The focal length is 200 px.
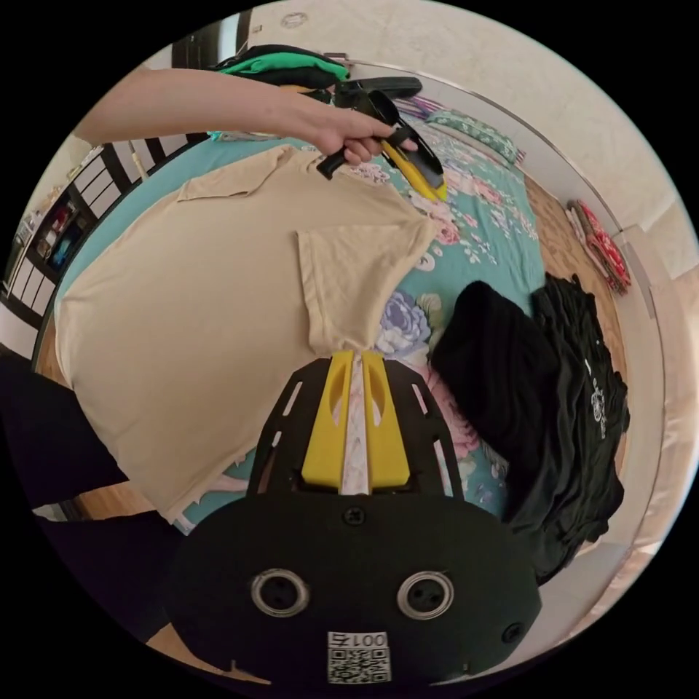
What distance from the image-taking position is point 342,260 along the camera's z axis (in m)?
0.268

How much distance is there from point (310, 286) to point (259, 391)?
0.463 ft

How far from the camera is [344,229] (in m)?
0.287

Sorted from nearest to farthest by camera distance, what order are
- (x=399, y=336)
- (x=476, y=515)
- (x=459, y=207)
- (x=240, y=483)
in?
(x=476, y=515) → (x=240, y=483) → (x=399, y=336) → (x=459, y=207)

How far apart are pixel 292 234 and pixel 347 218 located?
0.098 metres

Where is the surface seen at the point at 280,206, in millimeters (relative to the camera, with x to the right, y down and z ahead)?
(-122, -258, 285)

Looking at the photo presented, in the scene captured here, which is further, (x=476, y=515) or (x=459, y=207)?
(x=459, y=207)

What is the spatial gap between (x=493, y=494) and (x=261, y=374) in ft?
1.149

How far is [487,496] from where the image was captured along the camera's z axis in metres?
0.209

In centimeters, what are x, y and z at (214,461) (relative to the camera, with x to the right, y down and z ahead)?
(-14.6, 11.1, 17.2)

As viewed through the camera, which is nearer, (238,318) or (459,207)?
(238,318)

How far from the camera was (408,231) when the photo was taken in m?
0.309

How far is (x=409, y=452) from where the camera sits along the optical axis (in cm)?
6.6

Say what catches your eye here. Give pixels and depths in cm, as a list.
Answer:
- teal floral bed sheet [495, 211]: 41.0 cm
- beige short-sleeve shirt [197, 291]: 22.3 cm

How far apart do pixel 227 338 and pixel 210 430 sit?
4.19 inches

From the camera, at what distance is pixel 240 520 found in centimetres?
4.0

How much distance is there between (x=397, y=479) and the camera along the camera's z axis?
0.059 m

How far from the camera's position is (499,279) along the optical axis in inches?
12.91
